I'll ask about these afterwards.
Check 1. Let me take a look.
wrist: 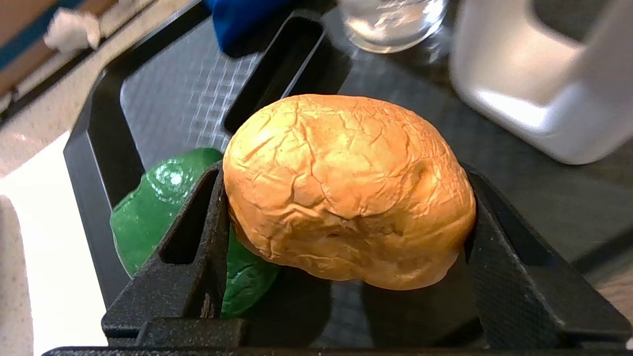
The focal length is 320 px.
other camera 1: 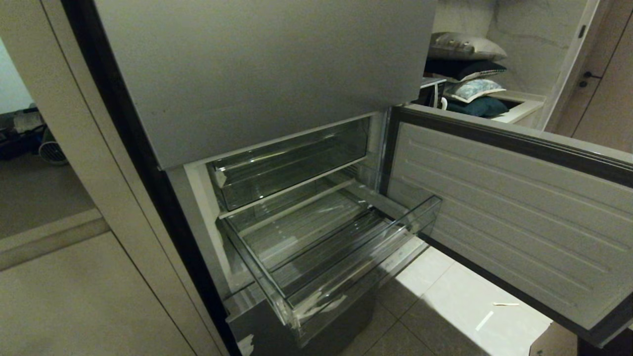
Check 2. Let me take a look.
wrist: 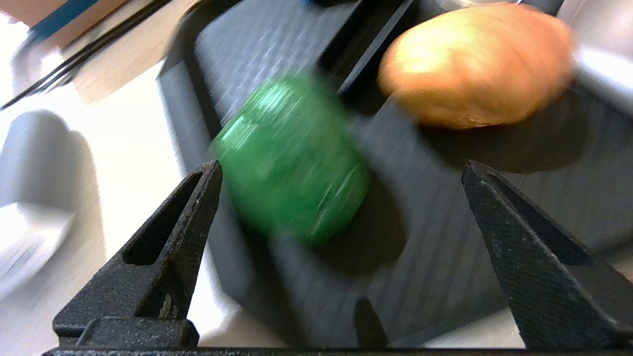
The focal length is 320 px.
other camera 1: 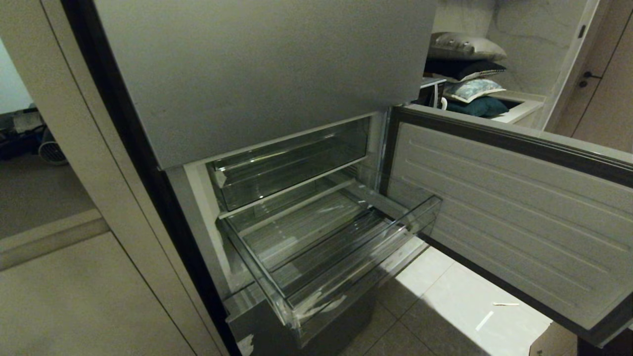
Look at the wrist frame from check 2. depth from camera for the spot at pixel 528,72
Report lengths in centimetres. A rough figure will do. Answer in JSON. {"estimate_cm": 16}
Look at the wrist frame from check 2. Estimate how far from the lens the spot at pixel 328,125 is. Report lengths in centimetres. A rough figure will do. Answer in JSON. {"estimate_cm": 17}
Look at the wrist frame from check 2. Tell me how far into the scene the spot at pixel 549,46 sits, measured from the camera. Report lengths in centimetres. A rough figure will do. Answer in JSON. {"estimate_cm": 16}
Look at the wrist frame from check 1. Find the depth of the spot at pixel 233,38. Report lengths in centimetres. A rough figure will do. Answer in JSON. {"estimate_cm": 25}
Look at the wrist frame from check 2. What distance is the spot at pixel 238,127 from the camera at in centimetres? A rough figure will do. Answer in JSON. {"estimate_cm": 18}
